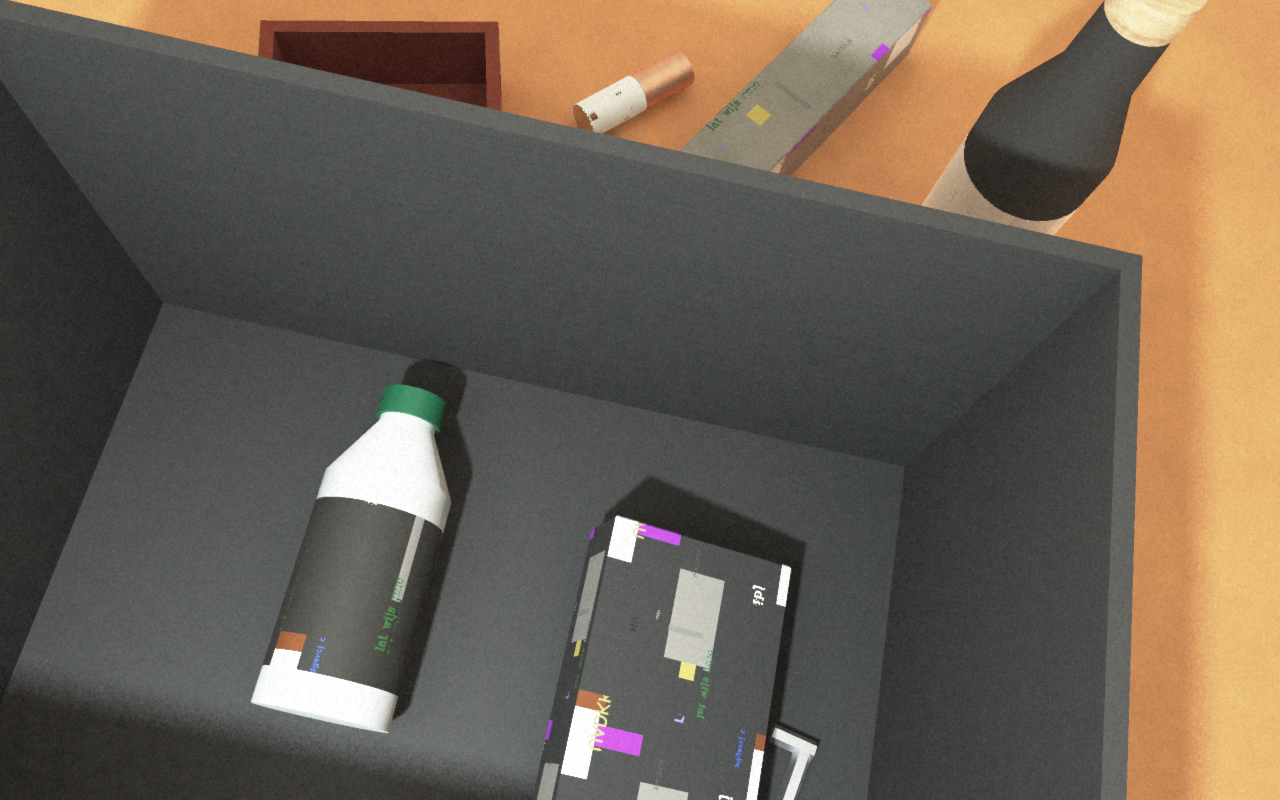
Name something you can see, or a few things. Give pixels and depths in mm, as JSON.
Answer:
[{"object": "bottle", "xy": [362, 572], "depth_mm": 449}]

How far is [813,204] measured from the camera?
34.9 centimetres

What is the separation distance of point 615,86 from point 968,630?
34.9cm

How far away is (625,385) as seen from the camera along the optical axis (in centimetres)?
52.4

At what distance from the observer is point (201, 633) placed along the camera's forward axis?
490 millimetres

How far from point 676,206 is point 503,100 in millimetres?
279

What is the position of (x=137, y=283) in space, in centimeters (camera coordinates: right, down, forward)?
(-23.9, -5.5, 51.2)

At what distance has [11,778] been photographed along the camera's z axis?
1.514 ft

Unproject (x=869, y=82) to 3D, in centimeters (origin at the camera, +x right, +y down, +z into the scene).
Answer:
(13.0, -18.0, 61.0)

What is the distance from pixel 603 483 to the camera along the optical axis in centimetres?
53.3

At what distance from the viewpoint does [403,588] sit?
0.46 meters

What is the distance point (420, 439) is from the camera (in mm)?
487

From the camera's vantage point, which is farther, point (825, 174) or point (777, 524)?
point (825, 174)

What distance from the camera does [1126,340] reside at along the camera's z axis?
340 millimetres

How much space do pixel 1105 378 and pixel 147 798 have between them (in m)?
0.42

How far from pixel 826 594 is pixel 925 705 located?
9.1 centimetres

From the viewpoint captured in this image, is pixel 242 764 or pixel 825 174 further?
pixel 825 174

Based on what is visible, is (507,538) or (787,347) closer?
(787,347)
